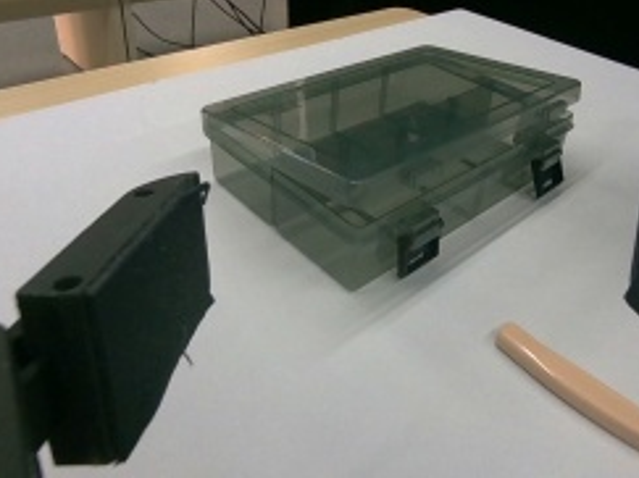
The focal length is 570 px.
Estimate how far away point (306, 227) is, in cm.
28.4
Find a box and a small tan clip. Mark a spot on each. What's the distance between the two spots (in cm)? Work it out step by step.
Box: pixel (369, 153), depth: about 33.8 cm
Small tan clip: pixel (582, 392), depth: about 22.7 cm
Difference in the image plane: about 13.0 cm
Depth difference = 33.8 - 22.7 = 11.1 cm
Distance = sqrt(difference in the image plane^2 + depth difference^2) = sqrt(13.0^2 + 11.1^2) = 17.1 cm
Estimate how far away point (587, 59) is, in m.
0.60
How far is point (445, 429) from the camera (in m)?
0.22
